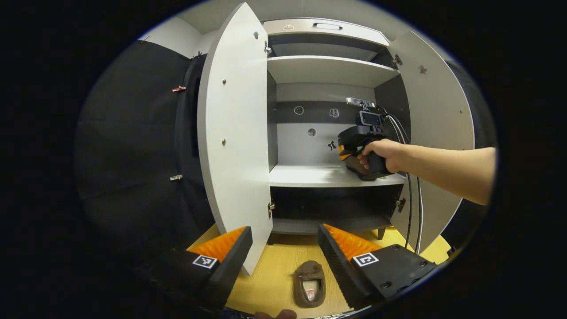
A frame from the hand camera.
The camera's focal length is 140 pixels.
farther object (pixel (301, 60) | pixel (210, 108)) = Pixel (301, 60).
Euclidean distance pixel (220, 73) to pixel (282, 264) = 59.2 cm.
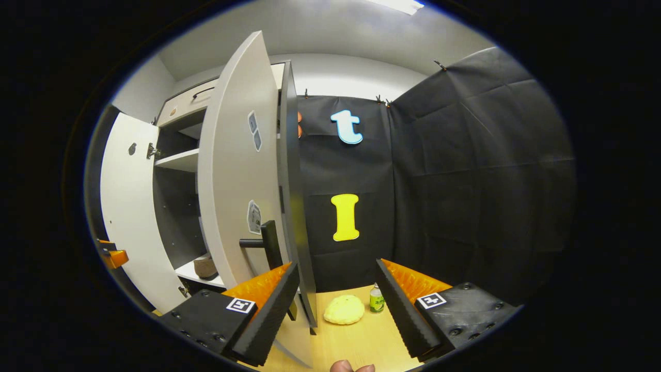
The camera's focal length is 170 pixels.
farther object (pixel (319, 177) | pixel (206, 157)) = Pixel (319, 177).
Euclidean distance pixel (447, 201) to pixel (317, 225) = 73.1 cm.
